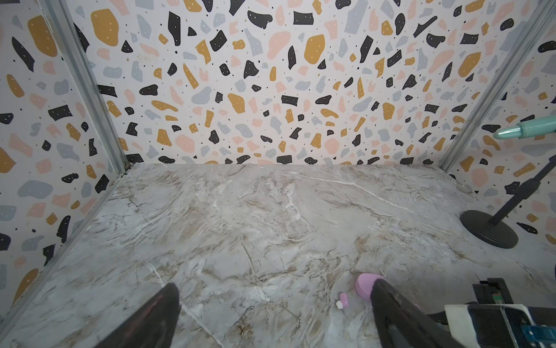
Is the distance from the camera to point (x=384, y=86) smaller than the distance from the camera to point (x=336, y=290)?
nope
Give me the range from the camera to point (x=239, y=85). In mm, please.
551 millimetres
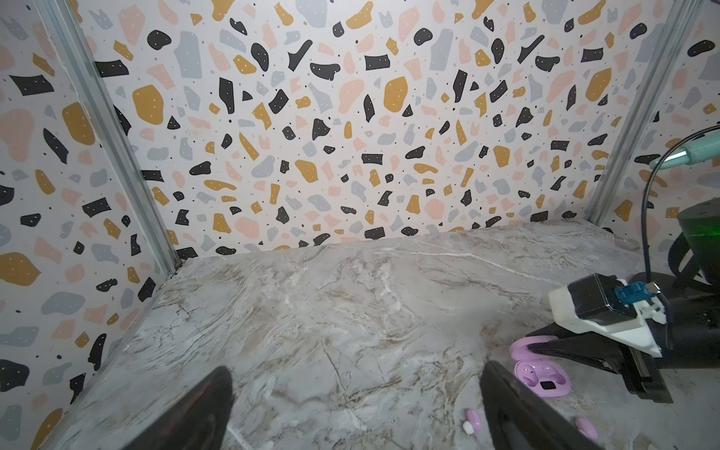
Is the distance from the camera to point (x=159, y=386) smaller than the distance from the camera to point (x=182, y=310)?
yep
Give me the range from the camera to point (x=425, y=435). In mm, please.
301 millimetres
